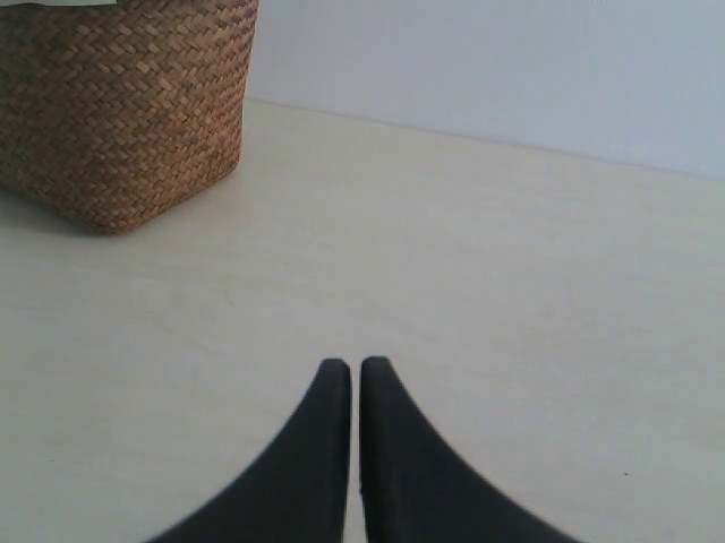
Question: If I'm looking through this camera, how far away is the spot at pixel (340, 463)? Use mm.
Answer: It's about 80 mm away.

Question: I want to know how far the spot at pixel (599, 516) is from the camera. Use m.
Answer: The camera is 0.291 m from the spot at pixel (599, 516).

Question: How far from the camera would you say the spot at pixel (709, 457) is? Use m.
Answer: Around 0.331 m.

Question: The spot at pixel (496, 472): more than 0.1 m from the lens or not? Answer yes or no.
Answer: Yes.

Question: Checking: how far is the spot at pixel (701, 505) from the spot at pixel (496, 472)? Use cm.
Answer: The distance is about 11.2 cm.

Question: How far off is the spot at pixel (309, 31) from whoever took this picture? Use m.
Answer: Close to 0.623 m.

